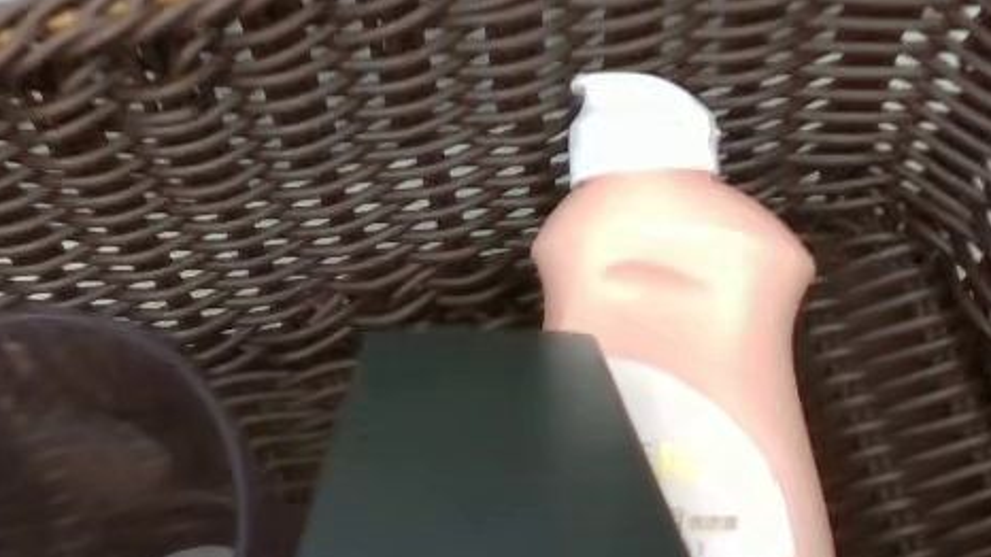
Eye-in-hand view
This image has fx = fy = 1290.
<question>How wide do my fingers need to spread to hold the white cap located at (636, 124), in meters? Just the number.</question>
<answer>0.027</answer>
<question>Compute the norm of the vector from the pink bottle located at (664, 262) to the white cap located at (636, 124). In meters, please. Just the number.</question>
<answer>0.029</answer>
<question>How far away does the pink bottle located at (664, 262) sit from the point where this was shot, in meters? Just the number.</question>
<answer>0.235</answer>
